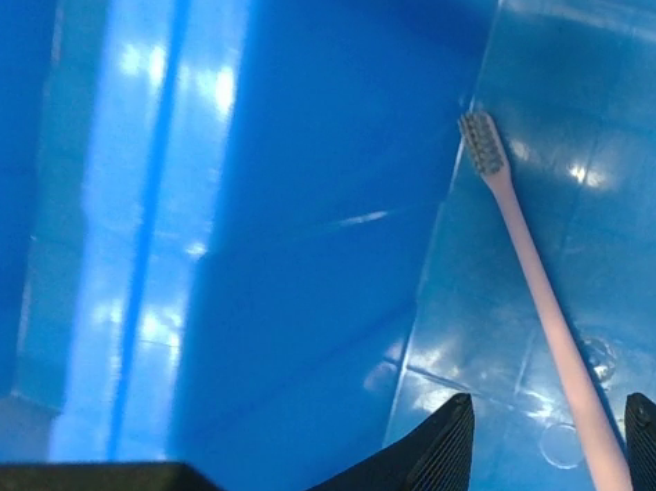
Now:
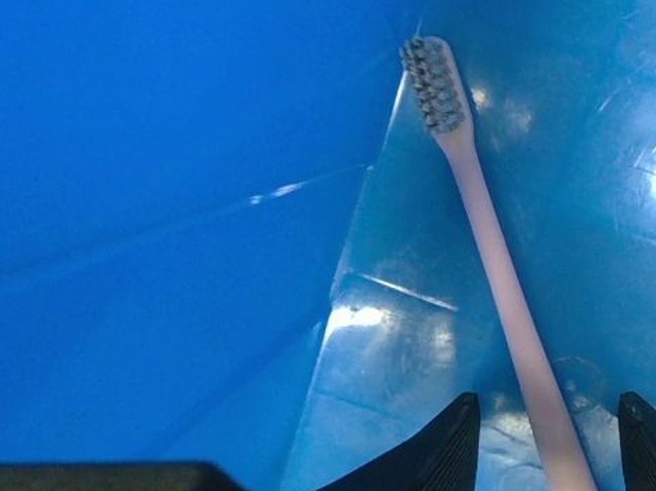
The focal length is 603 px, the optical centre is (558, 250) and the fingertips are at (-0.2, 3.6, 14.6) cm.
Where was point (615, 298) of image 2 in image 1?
[622, 291]
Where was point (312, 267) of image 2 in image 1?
[403, 273]
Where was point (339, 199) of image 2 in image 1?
[419, 226]
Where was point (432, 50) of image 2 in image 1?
[479, 120]
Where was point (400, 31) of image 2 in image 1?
[458, 107]
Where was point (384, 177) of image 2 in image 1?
[451, 209]
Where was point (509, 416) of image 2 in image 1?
[548, 382]
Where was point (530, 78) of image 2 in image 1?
[548, 134]
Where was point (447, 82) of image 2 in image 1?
[490, 140]
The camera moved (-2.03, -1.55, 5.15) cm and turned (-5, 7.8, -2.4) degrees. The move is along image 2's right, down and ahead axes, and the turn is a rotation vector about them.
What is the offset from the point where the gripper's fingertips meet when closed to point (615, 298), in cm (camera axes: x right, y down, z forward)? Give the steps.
Match in image 1: (622, 291)
Lens distortion: small
Without the rotation = (622, 291) rotated by (5, -7.8, 2.4) degrees = (539, 239)
Shift in x = 539 - 615 = -76 px
Pixels from centre = 539 - 558 = -19 px
Depth = (focal length · move right - pixels from centre · move ahead) / shift = (603 · (-2.03) - (-19) · 5.15) / (-76) = (-1224.09 - (-97.85)) / (-76) = -1126.24 / (-76) = 14.8 cm
Right of the camera = (x - centre x) · depth / focal length = (615 - 558) · 14.8 / 603 = 1.4 cm
Down from the camera = (y - centre y) · depth / focal length = (298 - 250) · 14.8 / 603 = 1.2 cm
Offset = (right, down, depth) - fingertips = (1.4, 1.2, 14.8) - (-0.2, 3.6, 14.6) = (1.6, -2.4, 0.2) cm
Would closing now pinch that exact spot? no
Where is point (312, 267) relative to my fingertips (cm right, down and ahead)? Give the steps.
Match in image 1: (403, 273)
Lens distortion: small
Without the rotation = (403, 273) rotated by (5, -7.8, 2.4) degrees = (312, 212)
Shift in y = 212 - 267 = -55 px
Pixels from centre = 212 - 250 = -38 px
Depth = (focal length · move down - pixels from centre · move ahead) / shift = (603 · (-1.55) - (-38) · 5.15) / (-55) = (-934.65 - (-195.7)) / (-55) = -738.95 / (-55) = 13.4 cm
Right of the camera = (x - centre x) · depth / focal length = (312 - 558) · 13.4 / 603 = -5.5 cm
Down from the camera = (y - centre y) · depth / focal length = (267 - 250) · 13.4 / 603 = 0.4 cm
Offset = (right, down, depth) - fingertips = (-5.5, 0.4, 13.4) - (-0.2, 3.6, 14.6) = (-5.3, -3.2, -1.2) cm
Would closing now pinch that exact spot? no
